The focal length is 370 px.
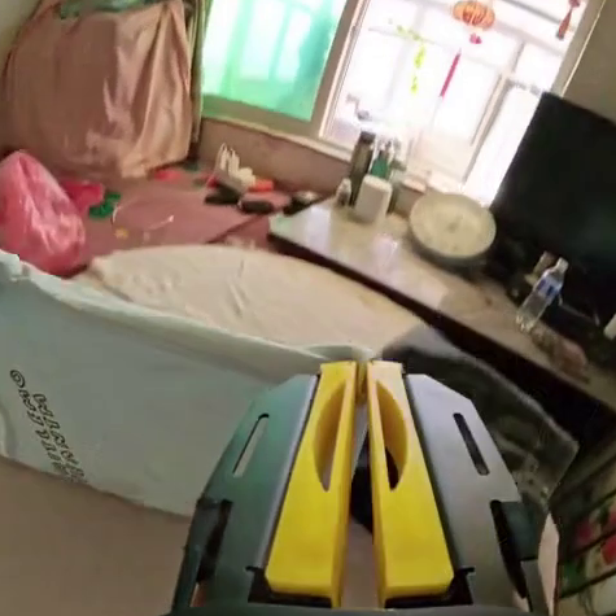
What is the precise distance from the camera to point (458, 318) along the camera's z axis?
91.6 centimetres

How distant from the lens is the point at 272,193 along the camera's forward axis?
151.5 centimetres

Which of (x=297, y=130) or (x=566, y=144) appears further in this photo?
(x=297, y=130)

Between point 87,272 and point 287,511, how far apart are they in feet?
2.964

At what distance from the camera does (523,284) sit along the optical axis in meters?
1.056

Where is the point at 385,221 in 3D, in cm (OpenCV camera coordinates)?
(28.4, -33.0, 133.7)

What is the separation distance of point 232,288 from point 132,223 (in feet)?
1.854

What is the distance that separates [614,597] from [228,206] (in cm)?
166.8

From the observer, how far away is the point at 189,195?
54.99 inches

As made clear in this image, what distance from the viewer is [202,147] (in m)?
1.717

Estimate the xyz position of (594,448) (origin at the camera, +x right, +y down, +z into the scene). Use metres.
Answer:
(0.890, 0.407, 0.850)

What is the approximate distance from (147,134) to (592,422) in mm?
1988

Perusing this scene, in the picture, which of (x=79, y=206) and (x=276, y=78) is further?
(x=276, y=78)

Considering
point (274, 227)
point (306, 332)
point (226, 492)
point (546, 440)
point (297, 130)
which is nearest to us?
point (226, 492)

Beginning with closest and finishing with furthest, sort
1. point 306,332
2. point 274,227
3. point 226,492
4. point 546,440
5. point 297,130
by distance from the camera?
point 226,492
point 546,440
point 306,332
point 274,227
point 297,130

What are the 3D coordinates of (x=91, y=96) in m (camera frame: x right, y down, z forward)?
(-0.942, -0.937, 1.317)

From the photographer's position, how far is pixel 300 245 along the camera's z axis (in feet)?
3.419

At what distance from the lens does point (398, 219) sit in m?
1.379

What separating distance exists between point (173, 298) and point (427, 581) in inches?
31.61

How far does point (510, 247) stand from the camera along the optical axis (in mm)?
1212

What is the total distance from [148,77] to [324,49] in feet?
2.514

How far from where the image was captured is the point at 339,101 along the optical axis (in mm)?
1553

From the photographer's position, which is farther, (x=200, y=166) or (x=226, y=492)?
(x=200, y=166)
